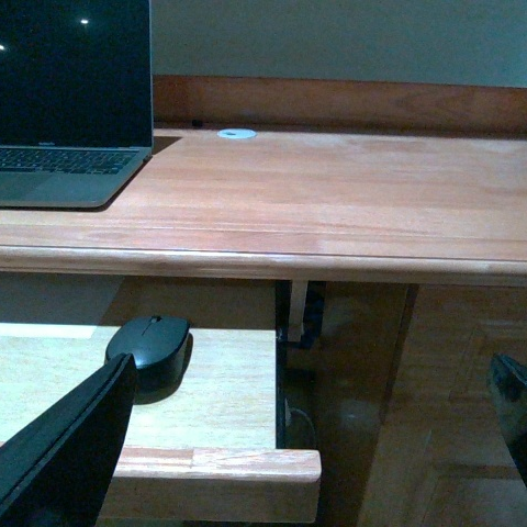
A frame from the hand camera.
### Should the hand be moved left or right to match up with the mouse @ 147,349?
left

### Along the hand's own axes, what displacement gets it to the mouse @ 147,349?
left by 0.096 metres; down by 0.144 metres; forward by 0.174 metres

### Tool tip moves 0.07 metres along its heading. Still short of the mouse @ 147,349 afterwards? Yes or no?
yes

